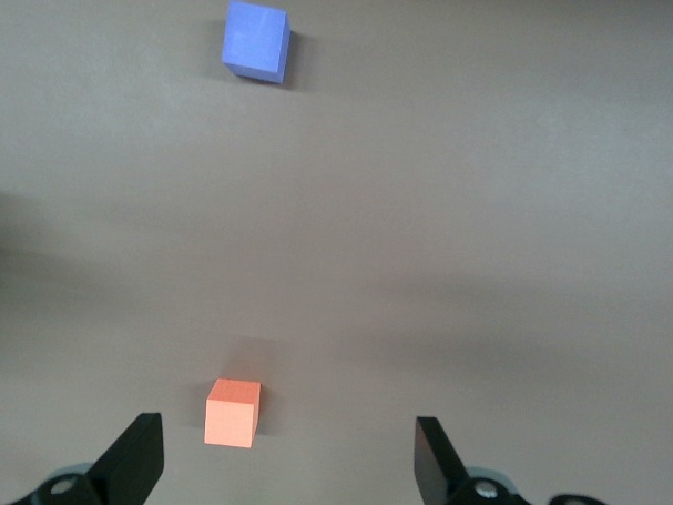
For alignment with the blue block at (257, 30), how should the TCP move sideways and vertically in the tool frame? -> 5.2 cm left and 27.2 cm up
After a 80 cm push forward along its pointing axis, is the end effector still shy of the orange block at (233, 400)? Return a boolean. -> false
Need the left-right offset of the orange block at (233, 400) wrt the fingertips. -> 9.8 cm left
Tell me the along-axis distance from the gripper's tips to the blue block at (257, 30). -> 31.2 cm
